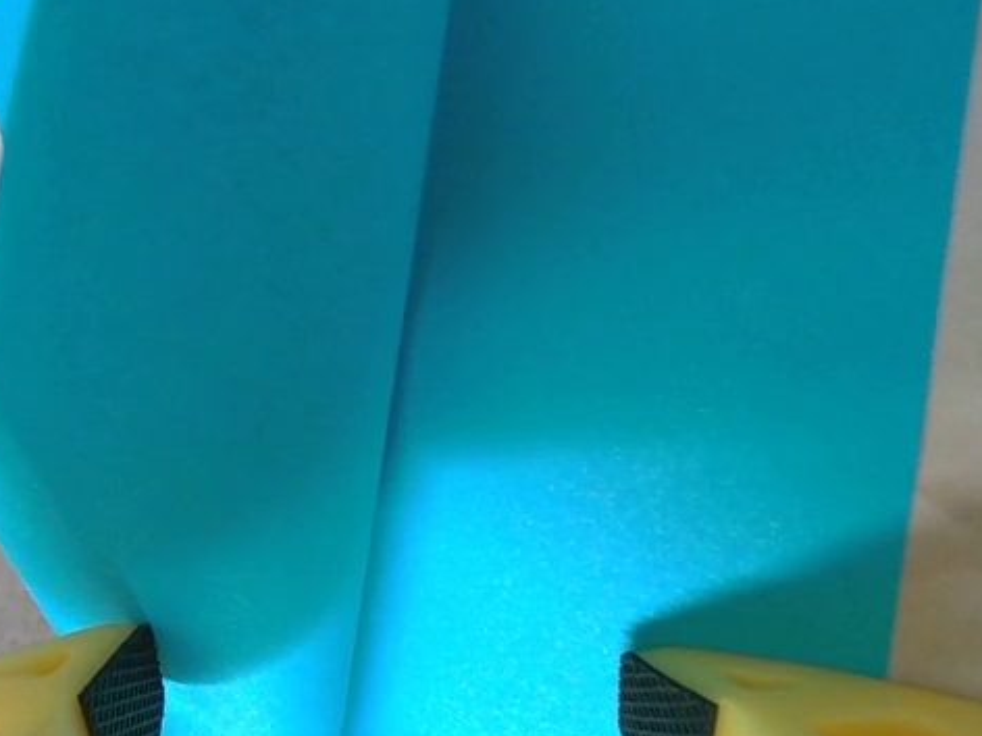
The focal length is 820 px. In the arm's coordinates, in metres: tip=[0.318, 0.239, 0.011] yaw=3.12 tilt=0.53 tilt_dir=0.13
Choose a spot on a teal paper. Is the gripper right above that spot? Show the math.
Teal paper: pixel (656, 423)
Spot straight below the gripper: (445, 611)
Gap right in the image ≈ 0.020 m
Gap up in the image ≈ 0.035 m
Image right, in the arm's axes = (cos(yaw), sin(yaw)) = (cos(3.12), sin(3.12)) = (-1.000, 0.022)
Image up, in the arm's axes = (-sin(yaw), cos(yaw)) = (-0.022, -1.000)
Move = gap right × image right + gap up × image up = 0.020 × (-1.000, 0.022) + 0.035 × (-0.022, -1.000) = (-0.021, -0.035) m
Goal = tip + move = (0.318, 0.239) + (-0.021, -0.035) = (0.297, 0.204) m
Length of the move = √((-0.021)² + (-0.035)²) = 0.041 m
Lined up (within 0.02 m)? 0.041 ≥ 0.02, so no
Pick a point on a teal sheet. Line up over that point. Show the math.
Teal sheet: pixel (675, 252)
Spot straight below the gripper: (445, 611)
Gap right in the image ≈ 0.019 m
Gap up in the image ≈ 0.051 m
Image right, in the arm's axes = (cos(yaw), sin(yaw)) = (cos(3.12), sin(3.12)) = (-1.000, 0.022)
Image up, in the arm's axes = (-sin(yaw), cos(yaw)) = (-0.022, -1.000)
Move = gap right × image right + gap up × image up = 0.019 × (-1.000, 0.022) + 0.051 × (-0.022, -1.000) = (-0.020, -0.051) m
Goal = tip + move = (0.318, 0.239) + (-0.020, -0.051) = (0.298, 0.188) m
Length of the move = √((-0.020)² + (-0.051)²) = 0.055 m
Lined up already (within 0.02 m)? 0.055 ≥ 0.02, so no
